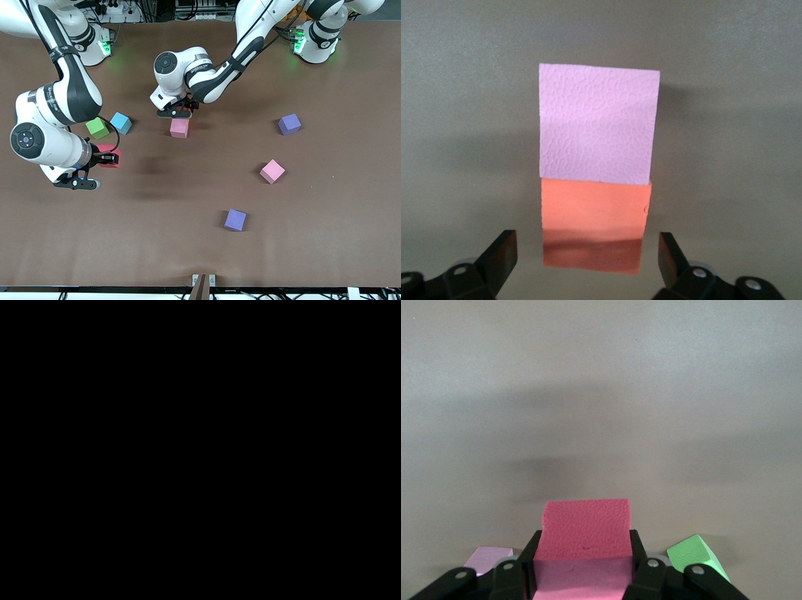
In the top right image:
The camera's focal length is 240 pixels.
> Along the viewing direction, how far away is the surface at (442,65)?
Depth: 17.6 centimetres.
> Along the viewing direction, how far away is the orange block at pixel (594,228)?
Depth: 14.0 centimetres.
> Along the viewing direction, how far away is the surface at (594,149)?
Depth: 12.5 centimetres.
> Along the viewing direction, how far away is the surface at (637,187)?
Depth: 13.2 centimetres.
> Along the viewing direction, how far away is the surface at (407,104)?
Depth: 18.4 centimetres.
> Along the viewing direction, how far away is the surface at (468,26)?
Depth: 16.9 centimetres.
